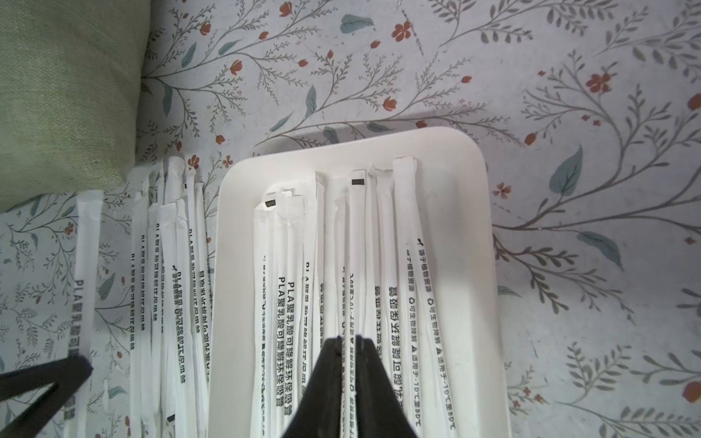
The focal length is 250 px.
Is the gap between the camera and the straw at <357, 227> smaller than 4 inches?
No
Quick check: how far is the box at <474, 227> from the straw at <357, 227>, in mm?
Just about 83 millimetres.
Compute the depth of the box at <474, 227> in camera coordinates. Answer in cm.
17.0 centimetres.
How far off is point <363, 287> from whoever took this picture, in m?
It's about 0.185 metres away.
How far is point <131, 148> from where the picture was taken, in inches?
Around 8.7 inches.
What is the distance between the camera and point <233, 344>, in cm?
I'd say 20.0 centimetres.
